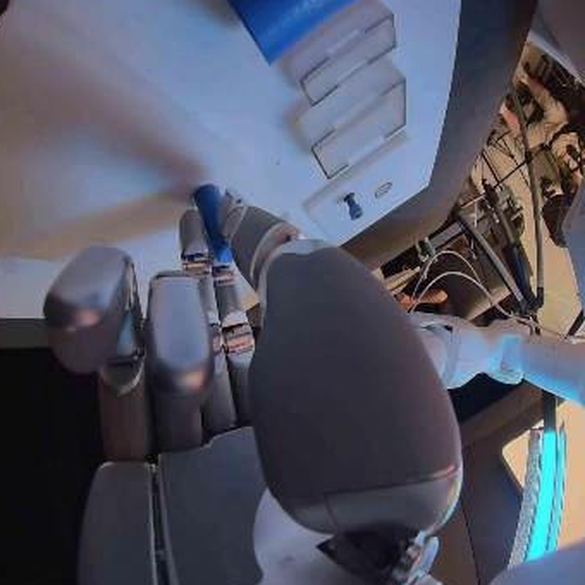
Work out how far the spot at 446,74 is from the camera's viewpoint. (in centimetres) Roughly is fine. 13 cm
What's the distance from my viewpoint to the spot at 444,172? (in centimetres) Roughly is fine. 30 cm
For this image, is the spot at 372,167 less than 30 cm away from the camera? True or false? True
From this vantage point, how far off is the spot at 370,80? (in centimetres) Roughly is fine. 10 cm
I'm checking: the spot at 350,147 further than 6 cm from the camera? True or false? True
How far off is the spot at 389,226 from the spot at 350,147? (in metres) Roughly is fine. 0.30 m
